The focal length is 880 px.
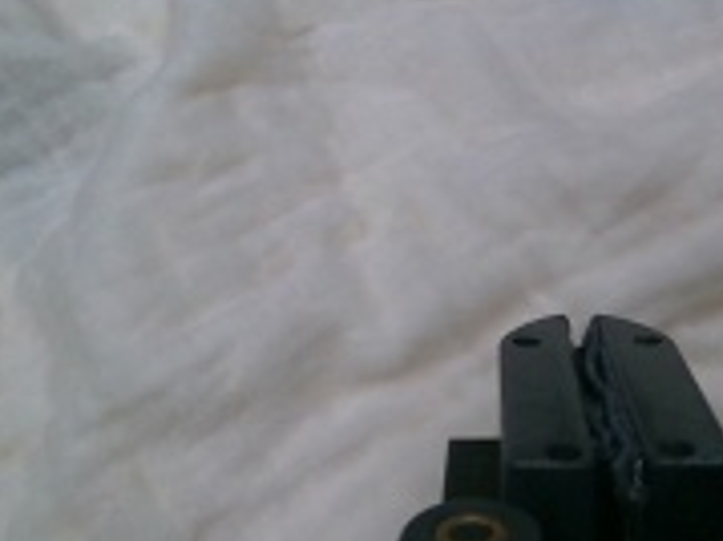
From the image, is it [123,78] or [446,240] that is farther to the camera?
[123,78]

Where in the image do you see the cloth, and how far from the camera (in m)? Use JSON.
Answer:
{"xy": [260, 147], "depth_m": 0.151}

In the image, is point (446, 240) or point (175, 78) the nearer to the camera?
point (446, 240)

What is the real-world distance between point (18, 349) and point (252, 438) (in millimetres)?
41

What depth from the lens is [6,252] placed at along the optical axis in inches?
5.98

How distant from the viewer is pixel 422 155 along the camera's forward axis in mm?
145

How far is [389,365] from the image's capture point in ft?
0.428

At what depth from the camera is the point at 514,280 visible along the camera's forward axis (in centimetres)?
13.2

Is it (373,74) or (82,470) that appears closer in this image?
(82,470)

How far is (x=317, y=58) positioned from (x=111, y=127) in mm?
37

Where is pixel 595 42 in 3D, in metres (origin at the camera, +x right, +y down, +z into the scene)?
(0.040, -0.039, 0.148)

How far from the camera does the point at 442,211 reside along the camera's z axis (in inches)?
5.50

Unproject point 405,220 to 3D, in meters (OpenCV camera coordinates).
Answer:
(0.008, -0.008, 0.140)

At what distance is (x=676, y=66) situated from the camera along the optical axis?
143 mm

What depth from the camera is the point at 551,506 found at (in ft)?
0.242

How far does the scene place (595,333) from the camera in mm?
96

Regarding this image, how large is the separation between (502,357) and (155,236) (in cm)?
7.3

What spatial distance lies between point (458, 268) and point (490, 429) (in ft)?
0.100
